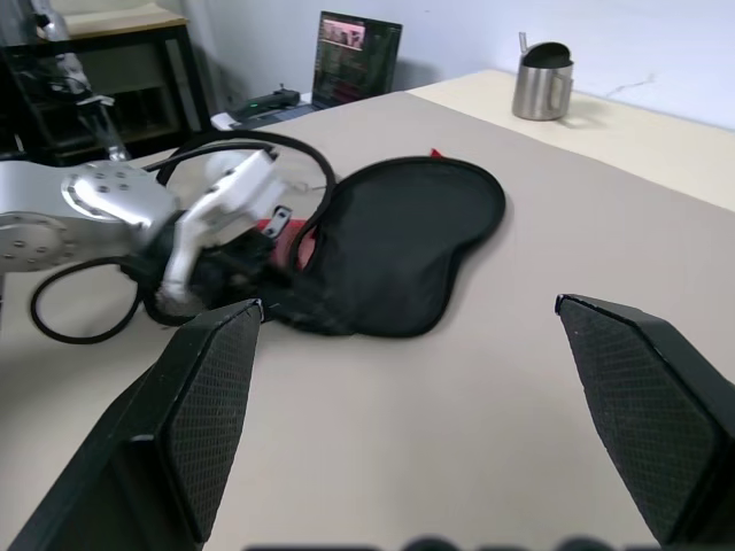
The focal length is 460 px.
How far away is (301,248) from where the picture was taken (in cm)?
40.2

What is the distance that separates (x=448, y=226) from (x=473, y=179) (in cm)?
10.2

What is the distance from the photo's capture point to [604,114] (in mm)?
680

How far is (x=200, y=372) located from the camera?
0.069 meters

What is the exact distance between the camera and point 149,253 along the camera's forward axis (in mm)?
299

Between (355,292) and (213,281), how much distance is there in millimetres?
107

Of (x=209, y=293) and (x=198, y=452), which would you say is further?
(x=209, y=293)

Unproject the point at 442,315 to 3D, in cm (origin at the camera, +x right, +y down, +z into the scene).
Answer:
(6.2, 3.1, 33.9)

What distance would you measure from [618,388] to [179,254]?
26.7 centimetres

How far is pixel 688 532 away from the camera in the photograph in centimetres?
6.3

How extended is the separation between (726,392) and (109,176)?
1.085ft

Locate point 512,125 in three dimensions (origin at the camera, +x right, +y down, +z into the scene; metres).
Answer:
(0.228, -0.221, 0.674)

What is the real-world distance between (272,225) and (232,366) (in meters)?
0.261

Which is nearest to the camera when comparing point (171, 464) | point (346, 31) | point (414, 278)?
point (171, 464)

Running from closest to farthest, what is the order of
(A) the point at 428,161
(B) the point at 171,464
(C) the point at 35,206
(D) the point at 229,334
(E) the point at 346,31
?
1. (B) the point at 171,464
2. (D) the point at 229,334
3. (C) the point at 35,206
4. (A) the point at 428,161
5. (E) the point at 346,31

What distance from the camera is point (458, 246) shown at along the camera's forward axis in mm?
387

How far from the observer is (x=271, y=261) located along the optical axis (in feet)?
1.150

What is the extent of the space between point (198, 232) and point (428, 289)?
17.2cm

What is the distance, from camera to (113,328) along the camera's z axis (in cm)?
34.5

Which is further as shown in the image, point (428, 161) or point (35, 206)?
point (428, 161)

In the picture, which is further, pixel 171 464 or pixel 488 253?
pixel 488 253

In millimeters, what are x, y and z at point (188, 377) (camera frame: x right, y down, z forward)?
(-25, 15, 67)

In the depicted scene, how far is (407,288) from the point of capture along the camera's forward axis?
35.5cm
